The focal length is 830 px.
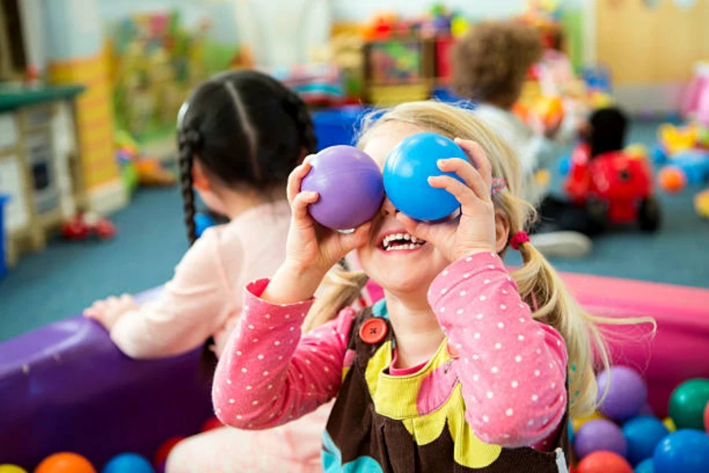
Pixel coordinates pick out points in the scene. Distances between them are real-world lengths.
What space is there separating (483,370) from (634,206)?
7.72 feet

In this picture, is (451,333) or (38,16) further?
(38,16)

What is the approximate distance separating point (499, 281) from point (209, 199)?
675 mm

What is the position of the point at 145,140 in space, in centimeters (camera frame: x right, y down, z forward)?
(-108, -49, 427)

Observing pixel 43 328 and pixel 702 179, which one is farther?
pixel 702 179

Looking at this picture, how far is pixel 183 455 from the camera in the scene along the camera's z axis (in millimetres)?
1184

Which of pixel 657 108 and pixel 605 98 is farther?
pixel 657 108

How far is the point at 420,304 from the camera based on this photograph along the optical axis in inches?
30.8

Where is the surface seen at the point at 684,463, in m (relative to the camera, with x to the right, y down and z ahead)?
(0.44, 0.30, 1.09)

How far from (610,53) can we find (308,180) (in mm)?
5091

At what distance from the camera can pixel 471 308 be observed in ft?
2.13

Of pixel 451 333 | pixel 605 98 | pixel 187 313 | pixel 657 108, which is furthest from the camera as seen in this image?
pixel 657 108

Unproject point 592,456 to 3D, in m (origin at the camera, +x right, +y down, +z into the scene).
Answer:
(0.34, 0.32, 1.20)

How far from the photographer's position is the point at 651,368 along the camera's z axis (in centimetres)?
133

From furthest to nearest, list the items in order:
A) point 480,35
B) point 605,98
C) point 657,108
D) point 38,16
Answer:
point 657,108
point 605,98
point 38,16
point 480,35

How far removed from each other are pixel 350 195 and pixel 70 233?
255 cm

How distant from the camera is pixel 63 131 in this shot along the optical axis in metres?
3.17

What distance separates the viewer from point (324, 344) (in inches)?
34.9

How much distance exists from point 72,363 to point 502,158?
779 mm

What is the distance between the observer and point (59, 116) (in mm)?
3141

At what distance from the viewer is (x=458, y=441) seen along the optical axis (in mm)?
763

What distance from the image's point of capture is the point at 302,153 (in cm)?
124

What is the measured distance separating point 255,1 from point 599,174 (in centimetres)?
320
